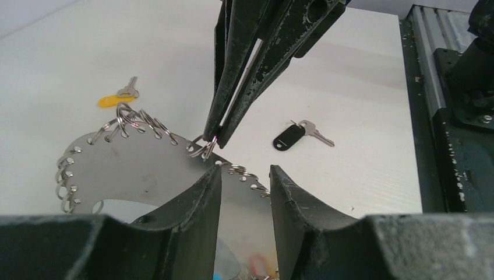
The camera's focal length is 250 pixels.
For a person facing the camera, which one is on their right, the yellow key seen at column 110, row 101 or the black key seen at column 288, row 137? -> the yellow key
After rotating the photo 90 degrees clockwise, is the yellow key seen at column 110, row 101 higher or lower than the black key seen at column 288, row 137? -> higher
